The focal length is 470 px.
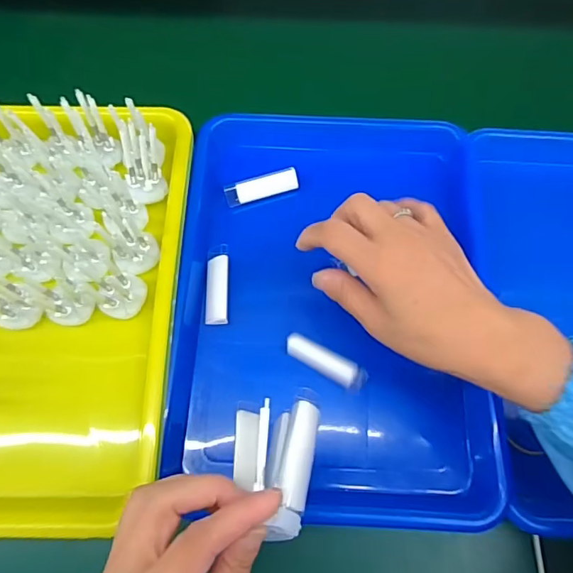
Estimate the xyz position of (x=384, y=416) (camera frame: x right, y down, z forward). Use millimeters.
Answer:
(78, 103, 372)

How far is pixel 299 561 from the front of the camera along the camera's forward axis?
393mm

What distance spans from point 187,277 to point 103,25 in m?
0.77

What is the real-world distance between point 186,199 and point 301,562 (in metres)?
0.32

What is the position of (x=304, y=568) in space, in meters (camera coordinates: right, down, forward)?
(0.015, 0.231, 0.391)

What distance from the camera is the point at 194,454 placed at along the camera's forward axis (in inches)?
13.78

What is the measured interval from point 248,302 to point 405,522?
20.3 centimetres

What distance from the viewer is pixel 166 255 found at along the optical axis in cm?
36.3

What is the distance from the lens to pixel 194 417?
0.36 meters

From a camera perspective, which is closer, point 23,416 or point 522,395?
point 522,395

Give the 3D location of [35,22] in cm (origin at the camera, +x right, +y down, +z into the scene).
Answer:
(-43.8, -46.3, 81.0)

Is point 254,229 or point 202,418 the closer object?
point 202,418

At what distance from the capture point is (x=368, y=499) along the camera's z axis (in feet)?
1.14

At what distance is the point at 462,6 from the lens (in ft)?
5.73

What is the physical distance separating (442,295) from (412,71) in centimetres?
175.4

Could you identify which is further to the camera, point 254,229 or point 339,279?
point 254,229

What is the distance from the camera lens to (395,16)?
1.73 meters

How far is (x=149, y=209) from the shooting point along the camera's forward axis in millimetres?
400

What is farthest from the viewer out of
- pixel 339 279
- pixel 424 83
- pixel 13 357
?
pixel 424 83

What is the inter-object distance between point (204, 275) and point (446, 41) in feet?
5.75

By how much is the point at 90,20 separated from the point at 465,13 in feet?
4.93

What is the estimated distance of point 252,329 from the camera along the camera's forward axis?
0.39m

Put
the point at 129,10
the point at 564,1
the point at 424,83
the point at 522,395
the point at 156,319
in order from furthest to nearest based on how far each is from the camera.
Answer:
the point at 424,83
the point at 564,1
the point at 129,10
the point at 156,319
the point at 522,395
